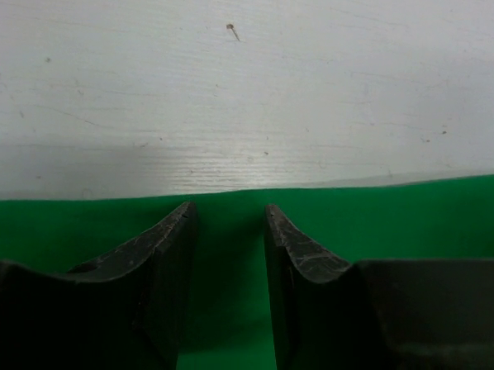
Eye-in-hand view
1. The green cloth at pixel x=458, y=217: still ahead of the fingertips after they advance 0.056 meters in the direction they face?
no
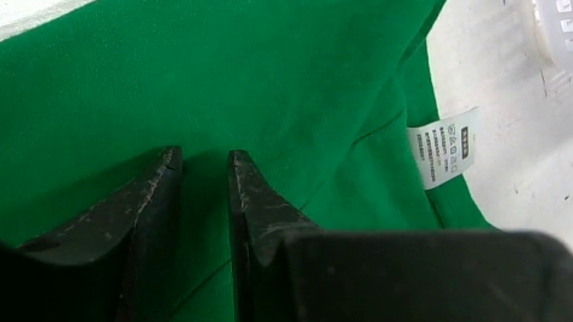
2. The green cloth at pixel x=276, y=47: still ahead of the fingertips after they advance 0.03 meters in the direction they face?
yes
